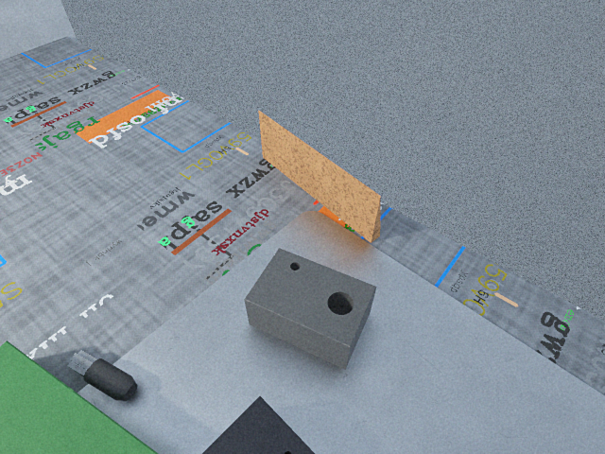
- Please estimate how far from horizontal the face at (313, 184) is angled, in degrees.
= 90
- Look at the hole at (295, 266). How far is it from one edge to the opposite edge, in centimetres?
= 0.7
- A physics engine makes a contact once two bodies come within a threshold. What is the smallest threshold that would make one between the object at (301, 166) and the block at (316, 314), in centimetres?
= 6.1
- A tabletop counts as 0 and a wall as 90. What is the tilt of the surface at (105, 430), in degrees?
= 0
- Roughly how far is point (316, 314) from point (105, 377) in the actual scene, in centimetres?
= 13.3
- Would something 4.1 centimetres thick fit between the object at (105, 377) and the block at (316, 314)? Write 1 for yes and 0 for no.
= 1
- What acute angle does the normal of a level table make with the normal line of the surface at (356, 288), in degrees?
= 0
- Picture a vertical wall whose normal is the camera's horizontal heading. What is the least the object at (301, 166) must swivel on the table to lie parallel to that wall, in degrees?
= 49
